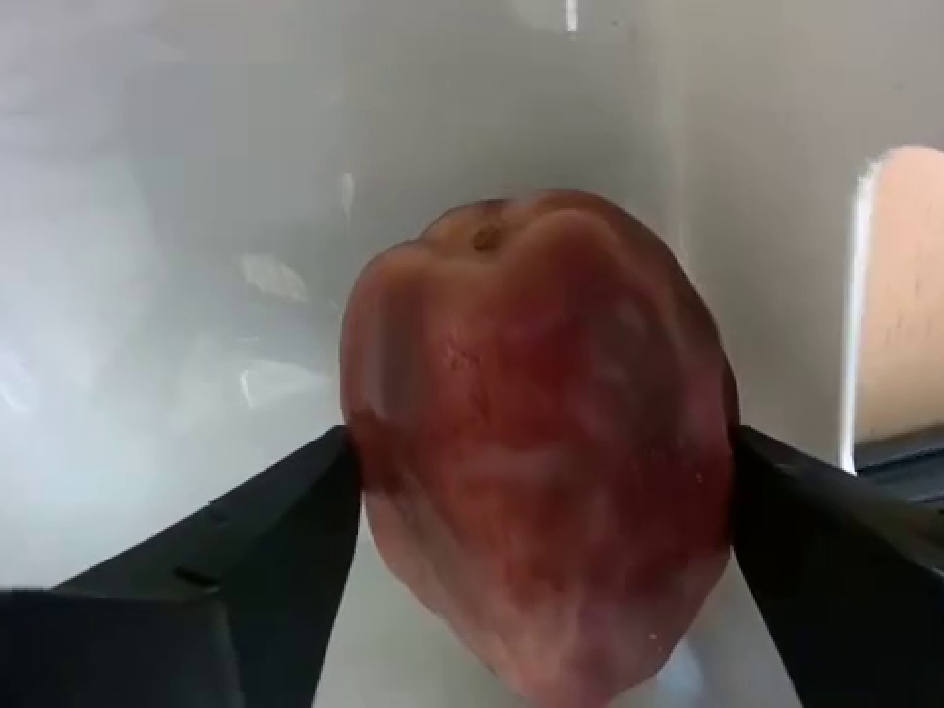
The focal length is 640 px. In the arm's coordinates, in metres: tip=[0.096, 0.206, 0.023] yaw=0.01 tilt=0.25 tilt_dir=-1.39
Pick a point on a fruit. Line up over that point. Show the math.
Fruit: at (539, 443)
Spot straight below the gripper: (557, 463)
Offset right in the picture: about -0.006 m
Offset up in the picture: about 0.023 m
Picture right, in the arm's axes = (cos(yaw), sin(yaw)) = (cos(0.01), sin(0.01)) = (1.000, 0.010)
Picture up, in the arm's axes = (-sin(yaw), cos(yaw)) = (-0.010, 1.000)
Move = offset right * picture right + offset up * picture up = -0.006 * (1.000, 0.010) + 0.023 * (-0.010, 1.000) = (-0.006, 0.023) m
Goal = tip + move = (0.096, 0.206) + (-0.006, 0.023) = (0.090, 0.229) m
Distance to move = sqrt((-0.006)^2 + 0.023^2) = 0.024 m
Lined up before moving (within 0.02 m)? 0.024 >= 0.02, so no
